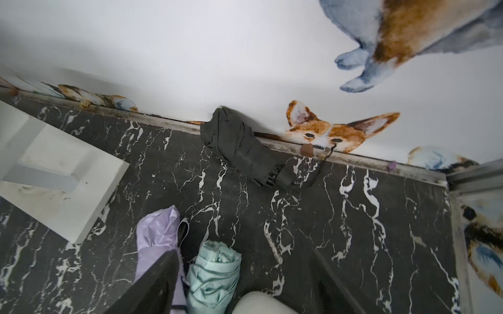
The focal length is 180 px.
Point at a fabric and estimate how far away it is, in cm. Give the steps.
Location: (213, 273)
Edges: (188, 275), (237, 282)
Size in the image = √((237 − 188)² + (282 − 275)²) = 49 px
True size ≈ 6.9 cm
Distance = focal length × true size ÷ size in the image = 180 × 6.9 ÷ 49 = 25.3 cm
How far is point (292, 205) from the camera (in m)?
0.308
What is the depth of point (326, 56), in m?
0.195
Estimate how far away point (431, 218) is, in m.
0.286
